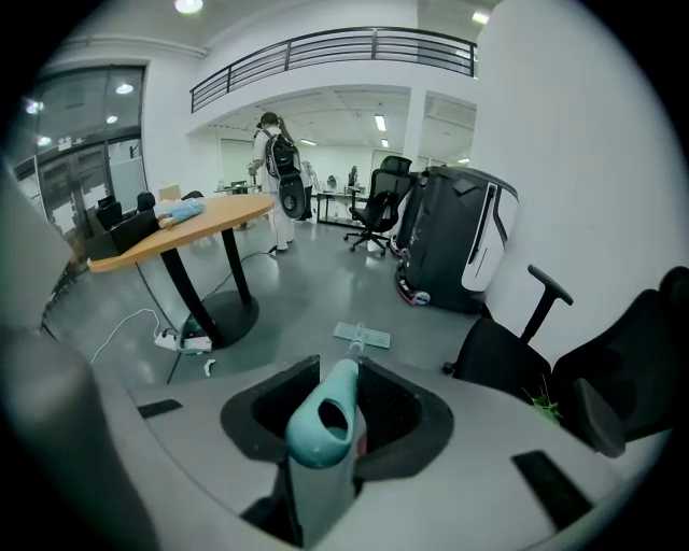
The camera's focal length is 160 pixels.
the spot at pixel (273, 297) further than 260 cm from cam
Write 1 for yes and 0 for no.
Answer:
0
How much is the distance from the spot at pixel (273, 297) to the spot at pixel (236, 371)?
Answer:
My estimate is 64 cm.
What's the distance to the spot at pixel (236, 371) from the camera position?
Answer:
Estimated at 72 cm.
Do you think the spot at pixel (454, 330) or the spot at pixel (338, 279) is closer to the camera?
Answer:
The nearer one is the spot at pixel (454, 330).
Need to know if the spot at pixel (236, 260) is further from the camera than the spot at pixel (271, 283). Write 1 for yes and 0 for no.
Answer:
0
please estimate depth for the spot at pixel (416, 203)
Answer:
Approximately 163 cm.
